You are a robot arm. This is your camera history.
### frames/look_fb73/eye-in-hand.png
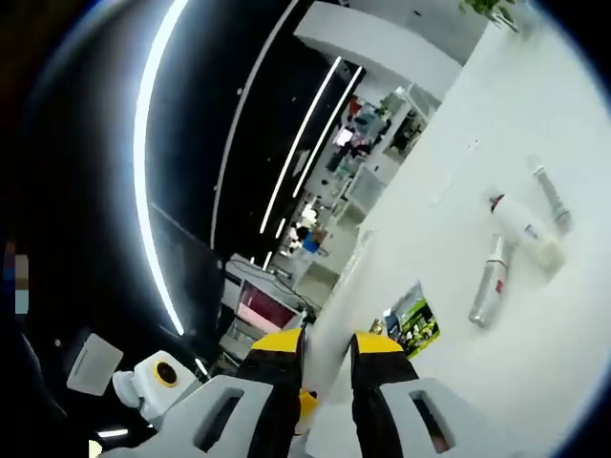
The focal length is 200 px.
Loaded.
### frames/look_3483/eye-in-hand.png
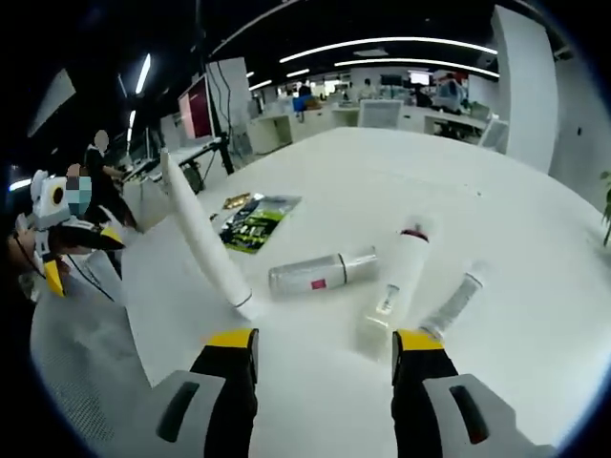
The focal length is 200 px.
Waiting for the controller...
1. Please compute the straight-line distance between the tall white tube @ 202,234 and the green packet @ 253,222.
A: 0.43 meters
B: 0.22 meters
B
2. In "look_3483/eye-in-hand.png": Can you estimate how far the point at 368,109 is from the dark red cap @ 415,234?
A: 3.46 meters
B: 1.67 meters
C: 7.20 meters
B
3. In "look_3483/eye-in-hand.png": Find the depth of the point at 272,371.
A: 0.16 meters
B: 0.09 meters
A
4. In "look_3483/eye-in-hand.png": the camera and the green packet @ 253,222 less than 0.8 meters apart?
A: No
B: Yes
B
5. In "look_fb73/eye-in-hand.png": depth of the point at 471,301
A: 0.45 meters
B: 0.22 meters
B
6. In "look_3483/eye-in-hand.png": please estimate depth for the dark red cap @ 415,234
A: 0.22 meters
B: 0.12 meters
A
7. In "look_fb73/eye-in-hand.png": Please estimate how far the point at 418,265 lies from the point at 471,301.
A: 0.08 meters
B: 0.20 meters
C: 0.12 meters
B
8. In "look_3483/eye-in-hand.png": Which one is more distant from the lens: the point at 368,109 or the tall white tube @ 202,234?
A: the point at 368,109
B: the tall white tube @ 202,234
A
